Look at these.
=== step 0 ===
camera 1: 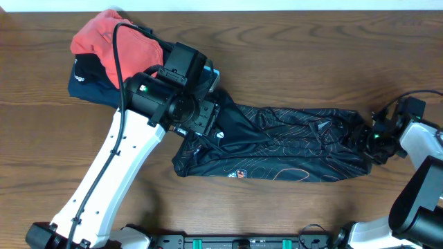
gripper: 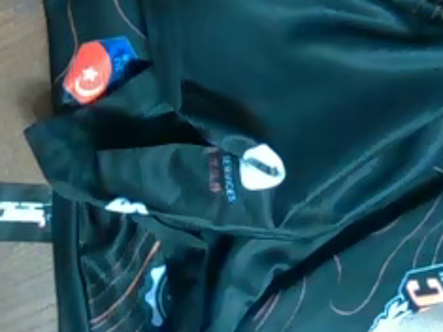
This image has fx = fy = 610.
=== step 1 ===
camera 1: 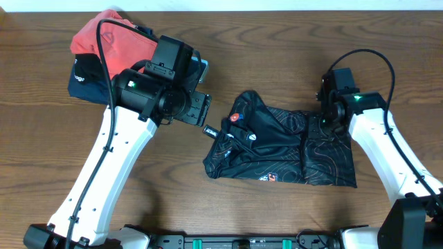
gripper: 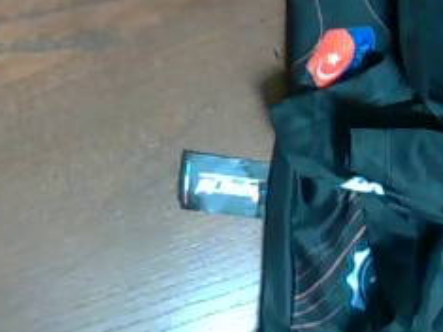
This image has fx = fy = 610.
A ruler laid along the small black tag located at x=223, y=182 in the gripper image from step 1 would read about 45 mm.
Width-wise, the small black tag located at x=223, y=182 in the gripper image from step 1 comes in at 30 mm.
